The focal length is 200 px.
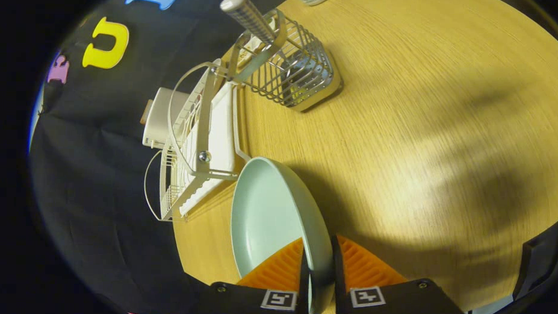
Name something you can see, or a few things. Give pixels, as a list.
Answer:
- grey ribbed handle (247, 18)

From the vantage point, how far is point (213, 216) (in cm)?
35.4

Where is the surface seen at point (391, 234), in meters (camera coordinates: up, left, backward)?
(-0.064, -0.077, -0.113)

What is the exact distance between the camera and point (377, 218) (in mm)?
125

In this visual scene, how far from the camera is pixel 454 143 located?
0.304 feet

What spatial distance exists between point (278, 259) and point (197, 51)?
2.672 ft

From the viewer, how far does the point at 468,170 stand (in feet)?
0.266

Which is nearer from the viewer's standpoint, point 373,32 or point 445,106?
point 445,106

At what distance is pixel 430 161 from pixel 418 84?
75 millimetres

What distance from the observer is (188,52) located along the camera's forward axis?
607 millimetres

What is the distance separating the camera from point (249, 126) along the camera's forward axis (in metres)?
0.311

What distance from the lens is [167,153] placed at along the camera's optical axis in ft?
1.949

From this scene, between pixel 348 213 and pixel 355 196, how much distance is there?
18 mm

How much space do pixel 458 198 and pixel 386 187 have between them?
5.5cm

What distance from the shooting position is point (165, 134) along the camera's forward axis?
538 millimetres

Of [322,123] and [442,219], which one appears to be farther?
[322,123]

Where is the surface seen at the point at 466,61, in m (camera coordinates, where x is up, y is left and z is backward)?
(0.094, -0.144, -0.084)

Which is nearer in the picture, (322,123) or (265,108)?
(322,123)
